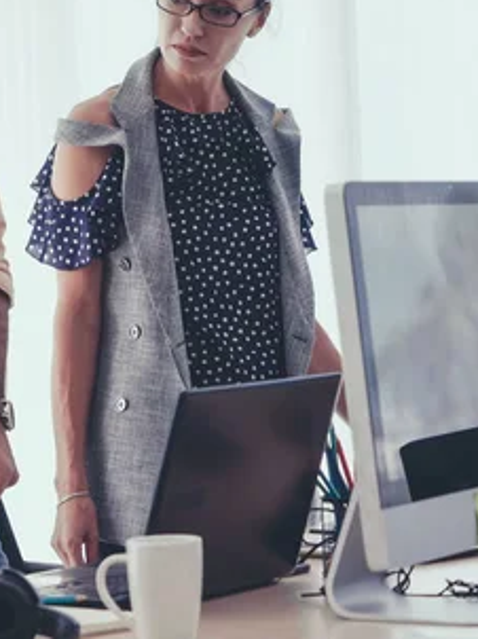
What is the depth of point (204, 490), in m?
1.79
